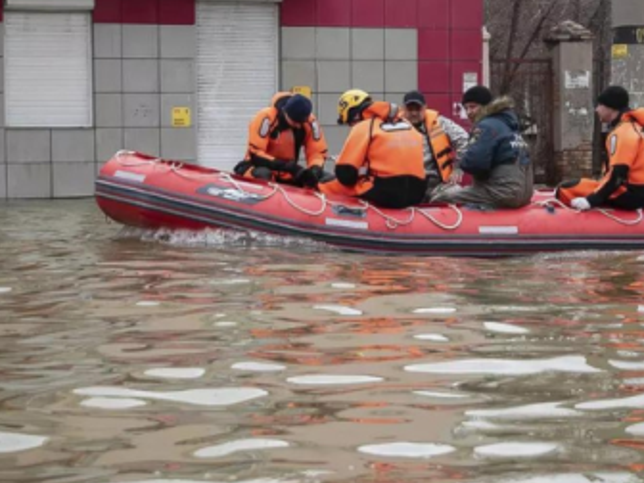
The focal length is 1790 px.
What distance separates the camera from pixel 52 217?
17.4 meters

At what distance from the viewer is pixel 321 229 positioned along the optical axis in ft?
43.6

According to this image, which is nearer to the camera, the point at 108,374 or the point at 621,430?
the point at 621,430

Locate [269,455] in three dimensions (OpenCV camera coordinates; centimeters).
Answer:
(-15, 62, 522)

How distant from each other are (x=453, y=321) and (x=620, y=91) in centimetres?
564

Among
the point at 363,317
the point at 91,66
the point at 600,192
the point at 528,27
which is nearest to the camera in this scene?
the point at 363,317

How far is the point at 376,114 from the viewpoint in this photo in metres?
14.0

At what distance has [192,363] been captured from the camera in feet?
23.3

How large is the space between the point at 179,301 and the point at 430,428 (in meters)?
4.00

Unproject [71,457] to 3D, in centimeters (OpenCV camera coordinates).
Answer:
(-73, 62, 520)

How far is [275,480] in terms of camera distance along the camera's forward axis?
488 centimetres

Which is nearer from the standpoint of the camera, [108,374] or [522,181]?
[108,374]

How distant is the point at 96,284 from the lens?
10.4 m

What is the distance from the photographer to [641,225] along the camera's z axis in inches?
531

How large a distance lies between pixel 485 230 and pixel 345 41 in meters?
9.50

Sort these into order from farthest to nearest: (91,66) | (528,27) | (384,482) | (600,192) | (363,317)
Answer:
(528,27) > (91,66) > (600,192) > (363,317) > (384,482)

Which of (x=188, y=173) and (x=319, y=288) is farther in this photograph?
(x=188, y=173)

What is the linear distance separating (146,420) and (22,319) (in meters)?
2.95

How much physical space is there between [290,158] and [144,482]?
35.3ft

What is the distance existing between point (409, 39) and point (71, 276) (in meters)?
12.3

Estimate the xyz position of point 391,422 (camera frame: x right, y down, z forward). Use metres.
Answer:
(0.22, 0.58, 5.73)

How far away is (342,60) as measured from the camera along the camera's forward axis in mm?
22356

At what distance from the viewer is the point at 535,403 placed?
20.1 ft
